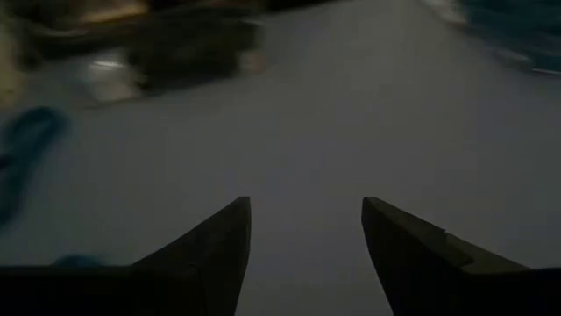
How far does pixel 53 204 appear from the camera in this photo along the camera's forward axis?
0.778 ft

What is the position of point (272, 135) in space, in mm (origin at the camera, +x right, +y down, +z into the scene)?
(-10, -21, 256)

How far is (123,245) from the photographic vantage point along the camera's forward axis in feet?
0.67

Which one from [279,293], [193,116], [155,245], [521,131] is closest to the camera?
[279,293]

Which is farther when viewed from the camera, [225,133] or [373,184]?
[225,133]

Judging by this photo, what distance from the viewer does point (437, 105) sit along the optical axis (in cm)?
25.3

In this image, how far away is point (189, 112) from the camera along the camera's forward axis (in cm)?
29.5

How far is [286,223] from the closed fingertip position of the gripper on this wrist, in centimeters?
9.2

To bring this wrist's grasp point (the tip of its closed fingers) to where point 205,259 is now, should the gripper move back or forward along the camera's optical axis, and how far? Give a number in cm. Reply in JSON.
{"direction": "back", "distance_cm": 4.9}

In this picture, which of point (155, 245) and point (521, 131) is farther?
point (521, 131)

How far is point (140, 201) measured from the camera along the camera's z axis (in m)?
0.23

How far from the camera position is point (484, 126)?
22.9 centimetres

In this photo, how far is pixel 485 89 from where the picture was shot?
0.26m

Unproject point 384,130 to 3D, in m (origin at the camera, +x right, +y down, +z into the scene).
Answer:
(0.086, -0.025, 0.242)

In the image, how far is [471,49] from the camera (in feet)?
0.99

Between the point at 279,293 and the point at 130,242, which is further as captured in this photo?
the point at 130,242

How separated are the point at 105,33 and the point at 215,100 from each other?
0.839ft

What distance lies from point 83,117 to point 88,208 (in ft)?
0.46

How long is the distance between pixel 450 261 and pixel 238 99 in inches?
10.45

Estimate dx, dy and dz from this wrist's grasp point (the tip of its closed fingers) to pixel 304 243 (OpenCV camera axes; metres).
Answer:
(0.004, 0.036, 0.076)

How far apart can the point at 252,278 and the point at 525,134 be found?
230 mm

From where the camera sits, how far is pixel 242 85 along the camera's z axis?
1.034 feet

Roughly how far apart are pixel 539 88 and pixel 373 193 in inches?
7.47

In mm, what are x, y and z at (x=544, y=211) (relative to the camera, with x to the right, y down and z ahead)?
(164, 33, 177)

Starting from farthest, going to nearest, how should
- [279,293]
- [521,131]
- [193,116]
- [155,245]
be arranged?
[193,116] > [521,131] > [155,245] > [279,293]

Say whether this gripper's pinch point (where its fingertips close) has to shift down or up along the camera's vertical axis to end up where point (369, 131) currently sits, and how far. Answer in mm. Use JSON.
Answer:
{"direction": "up", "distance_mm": 43}

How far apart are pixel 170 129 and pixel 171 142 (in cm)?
2.0
